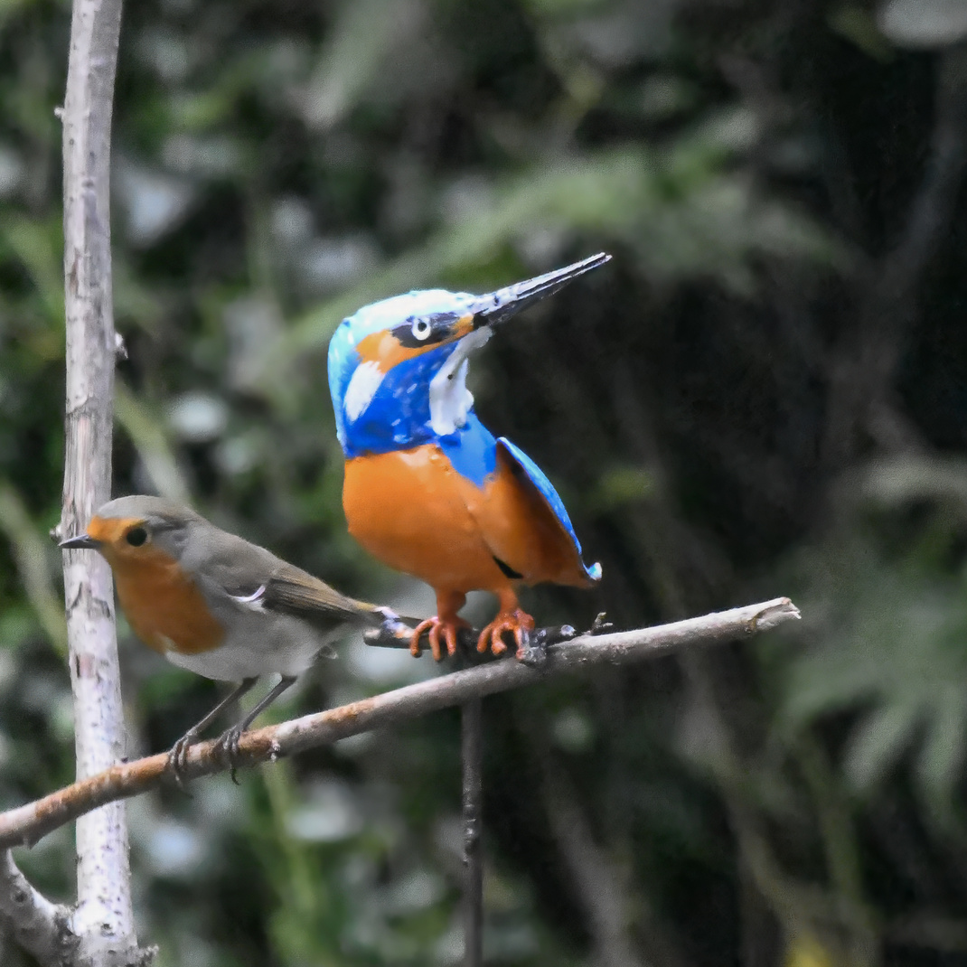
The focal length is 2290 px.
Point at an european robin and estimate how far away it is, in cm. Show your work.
Location: (219, 605)
Endpoints: (89, 522), (309, 663)
Size in the image = √((309 − 89)² + (663 − 522)²) = 261 px
Actual size ≈ 10.0 cm
Distance = focal length × actual size ÷ size in the image = 2290 × 10.0 ÷ 261 = 87.7 cm
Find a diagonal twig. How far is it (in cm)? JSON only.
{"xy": [358, 721], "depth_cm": 82.1}
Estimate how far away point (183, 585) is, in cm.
86.8
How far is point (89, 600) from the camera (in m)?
1.000
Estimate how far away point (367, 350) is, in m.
0.859
